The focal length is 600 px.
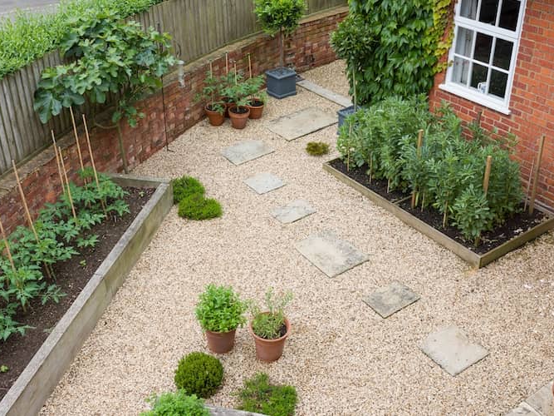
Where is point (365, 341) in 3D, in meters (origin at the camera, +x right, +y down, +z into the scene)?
(0.85, 1.29, 5.86)

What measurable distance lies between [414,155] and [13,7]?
9.80 metres

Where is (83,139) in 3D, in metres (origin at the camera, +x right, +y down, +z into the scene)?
(-2.45, -0.87, 7.61)

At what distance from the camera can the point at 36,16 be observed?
7.43 meters

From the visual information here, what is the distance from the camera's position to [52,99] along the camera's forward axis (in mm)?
6830

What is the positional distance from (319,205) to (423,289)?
2.00 metres

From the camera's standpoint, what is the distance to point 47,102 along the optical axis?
268 inches

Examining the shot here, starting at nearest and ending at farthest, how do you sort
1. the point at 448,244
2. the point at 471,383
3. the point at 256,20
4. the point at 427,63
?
1. the point at 471,383
2. the point at 448,244
3. the point at 427,63
4. the point at 256,20

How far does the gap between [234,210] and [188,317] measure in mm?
2045

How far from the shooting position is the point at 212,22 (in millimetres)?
10205

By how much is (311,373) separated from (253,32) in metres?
7.42

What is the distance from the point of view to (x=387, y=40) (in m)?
8.62

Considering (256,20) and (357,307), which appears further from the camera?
(256,20)

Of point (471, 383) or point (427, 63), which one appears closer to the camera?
point (471, 383)

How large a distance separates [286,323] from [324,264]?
1.34 m

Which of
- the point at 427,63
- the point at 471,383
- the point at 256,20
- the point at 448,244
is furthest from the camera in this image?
the point at 256,20

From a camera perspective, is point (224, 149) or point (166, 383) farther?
point (224, 149)

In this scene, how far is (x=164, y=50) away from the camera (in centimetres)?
909

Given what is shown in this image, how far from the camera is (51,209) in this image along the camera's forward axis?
665 centimetres

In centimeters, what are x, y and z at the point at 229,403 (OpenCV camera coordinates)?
(-41, 169, 523)

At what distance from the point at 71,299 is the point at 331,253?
2911mm

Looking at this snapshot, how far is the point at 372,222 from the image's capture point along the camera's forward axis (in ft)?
24.9

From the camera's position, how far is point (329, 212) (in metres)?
7.81
